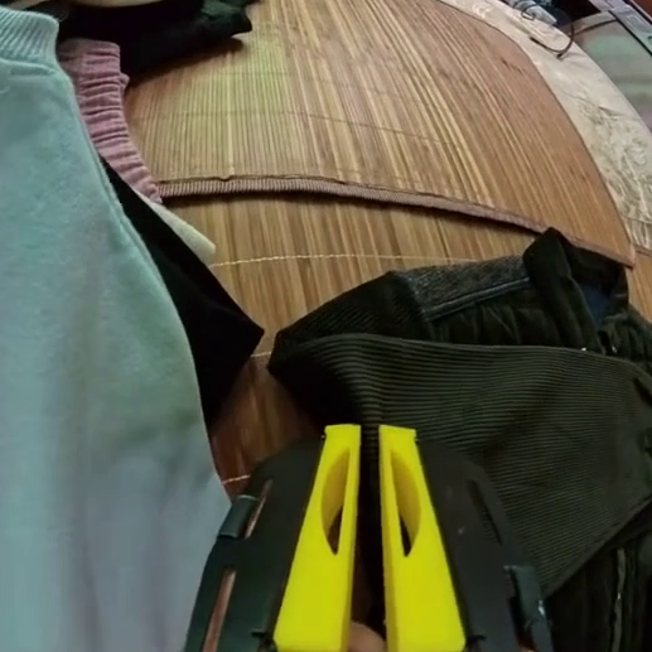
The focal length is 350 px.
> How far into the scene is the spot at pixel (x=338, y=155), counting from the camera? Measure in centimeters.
approx. 25 cm
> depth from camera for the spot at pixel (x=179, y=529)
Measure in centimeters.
approx. 11 cm
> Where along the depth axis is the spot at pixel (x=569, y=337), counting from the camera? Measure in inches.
approx. 10 in
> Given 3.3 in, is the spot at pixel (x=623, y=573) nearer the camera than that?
no
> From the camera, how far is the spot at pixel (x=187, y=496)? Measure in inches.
approx. 5 in
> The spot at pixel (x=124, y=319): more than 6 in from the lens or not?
no
